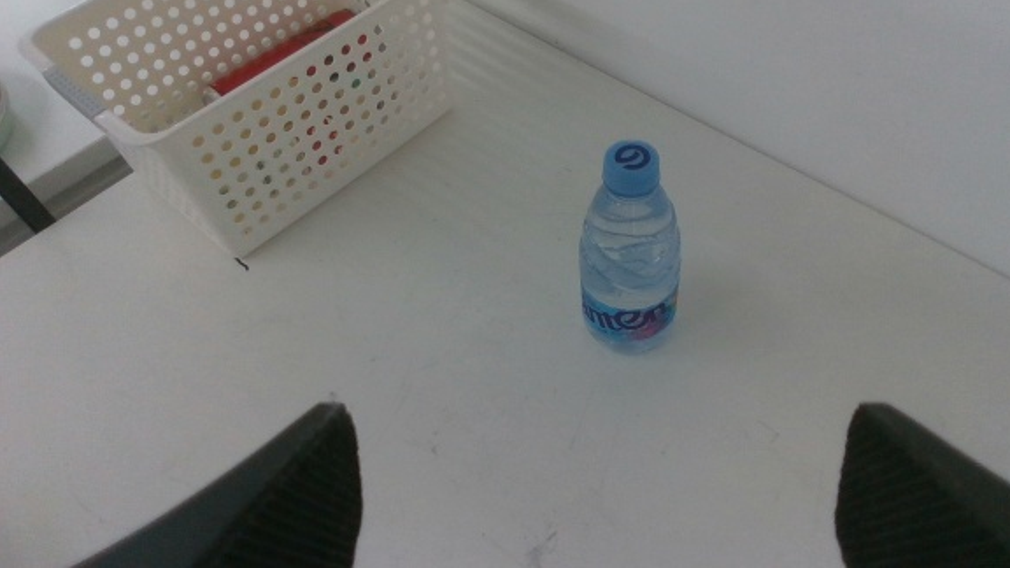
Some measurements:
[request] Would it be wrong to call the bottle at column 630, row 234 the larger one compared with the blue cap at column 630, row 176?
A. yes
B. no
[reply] B. no
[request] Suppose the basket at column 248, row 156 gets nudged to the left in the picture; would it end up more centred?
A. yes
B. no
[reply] B. no
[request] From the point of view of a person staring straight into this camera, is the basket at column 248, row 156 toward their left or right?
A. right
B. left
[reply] A. right
